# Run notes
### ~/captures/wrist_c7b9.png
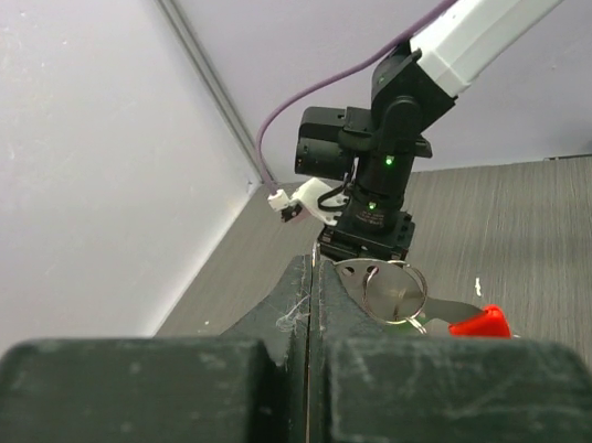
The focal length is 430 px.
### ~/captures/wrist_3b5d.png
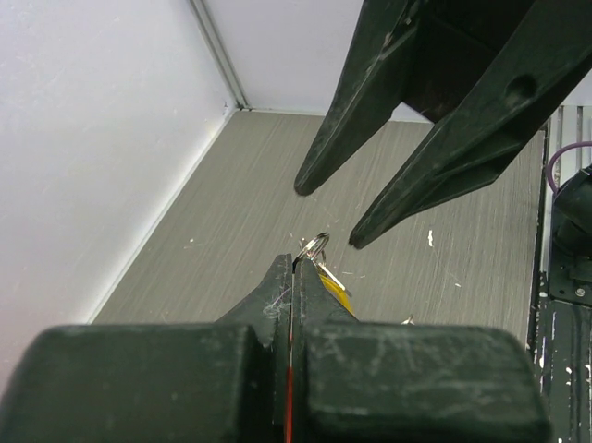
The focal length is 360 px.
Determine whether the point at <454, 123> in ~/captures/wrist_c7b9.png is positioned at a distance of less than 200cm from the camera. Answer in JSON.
{"answer": true}
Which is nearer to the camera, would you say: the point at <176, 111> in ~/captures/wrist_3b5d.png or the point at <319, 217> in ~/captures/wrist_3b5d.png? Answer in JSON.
{"answer": "point at <319, 217> in ~/captures/wrist_3b5d.png"}
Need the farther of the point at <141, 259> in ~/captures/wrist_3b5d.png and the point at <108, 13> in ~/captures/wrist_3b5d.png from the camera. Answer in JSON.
{"answer": "point at <141, 259> in ~/captures/wrist_3b5d.png"}
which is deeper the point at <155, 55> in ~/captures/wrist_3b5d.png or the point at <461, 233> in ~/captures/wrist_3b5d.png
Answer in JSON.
{"answer": "point at <155, 55> in ~/captures/wrist_3b5d.png"}
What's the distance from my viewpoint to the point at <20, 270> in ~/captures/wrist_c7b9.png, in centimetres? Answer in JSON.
{"answer_cm": 65.2}
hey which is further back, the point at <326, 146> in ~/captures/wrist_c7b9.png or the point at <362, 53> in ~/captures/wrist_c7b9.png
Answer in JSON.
{"answer": "point at <362, 53> in ~/captures/wrist_c7b9.png"}
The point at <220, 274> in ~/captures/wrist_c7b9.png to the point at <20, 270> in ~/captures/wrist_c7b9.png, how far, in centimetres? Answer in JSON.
{"answer_cm": 33.4}
